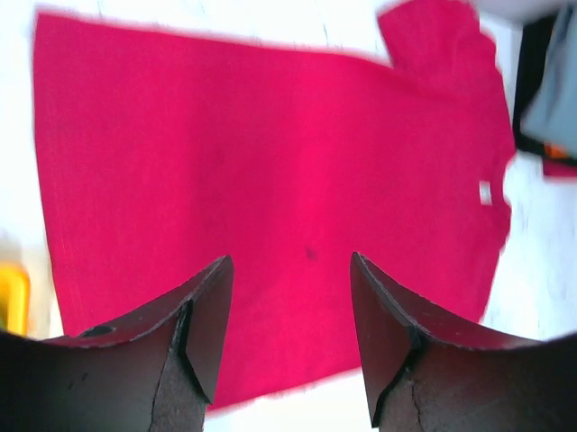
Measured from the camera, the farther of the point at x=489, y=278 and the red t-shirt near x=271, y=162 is the point at x=489, y=278.
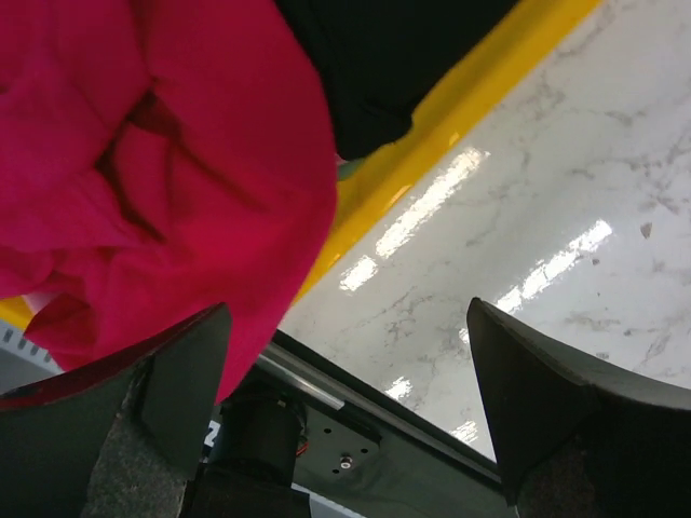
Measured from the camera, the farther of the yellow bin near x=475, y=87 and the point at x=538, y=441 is the yellow bin near x=475, y=87.
